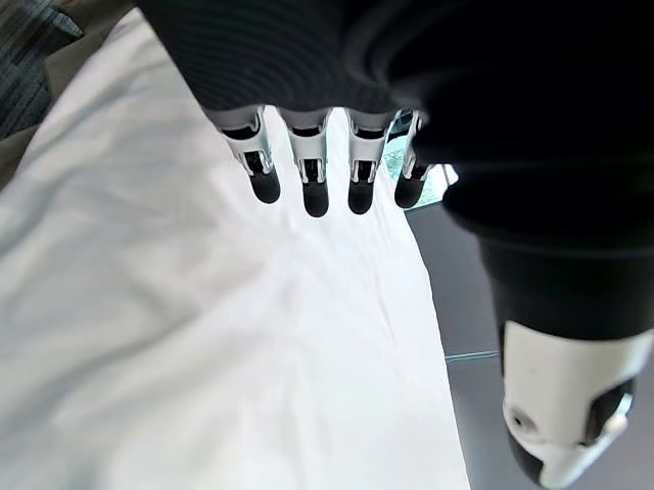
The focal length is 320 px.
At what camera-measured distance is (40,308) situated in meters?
0.117

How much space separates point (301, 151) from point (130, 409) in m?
0.118

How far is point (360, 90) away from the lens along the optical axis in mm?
67

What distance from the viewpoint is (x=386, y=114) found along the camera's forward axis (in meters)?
0.089

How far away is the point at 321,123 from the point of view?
0.120 m

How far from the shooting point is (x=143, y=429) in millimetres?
112

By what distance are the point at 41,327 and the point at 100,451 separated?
0.161 feet

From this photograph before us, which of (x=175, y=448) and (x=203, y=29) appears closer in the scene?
(x=203, y=29)

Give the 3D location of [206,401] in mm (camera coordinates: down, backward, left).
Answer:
(56, -129, 51)

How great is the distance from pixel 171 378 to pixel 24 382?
0.044 metres

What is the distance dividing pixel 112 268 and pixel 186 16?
110mm

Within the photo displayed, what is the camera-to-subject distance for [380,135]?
0.123 meters

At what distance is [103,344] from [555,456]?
0.459 ft

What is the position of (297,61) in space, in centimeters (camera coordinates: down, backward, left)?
(-3.9, -6.2, 0.7)

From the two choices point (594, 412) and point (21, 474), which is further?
point (21, 474)

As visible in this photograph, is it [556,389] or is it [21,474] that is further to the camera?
[21,474]

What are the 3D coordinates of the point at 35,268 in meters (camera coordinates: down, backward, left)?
(0.002, -0.124, 0.115)

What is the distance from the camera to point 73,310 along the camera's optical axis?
121 mm

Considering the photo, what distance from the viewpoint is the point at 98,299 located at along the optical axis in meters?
0.126

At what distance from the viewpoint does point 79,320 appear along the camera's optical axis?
0.119 meters

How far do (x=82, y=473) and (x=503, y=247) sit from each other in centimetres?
13.4
